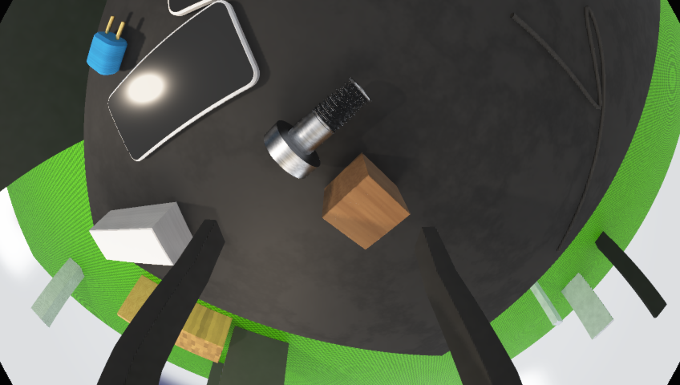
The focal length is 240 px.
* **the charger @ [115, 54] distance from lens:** 101 mm
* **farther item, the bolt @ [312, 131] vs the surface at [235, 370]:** the surface at [235, 370]
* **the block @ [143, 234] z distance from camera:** 146 mm
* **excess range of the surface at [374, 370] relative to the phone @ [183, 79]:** 1936 mm
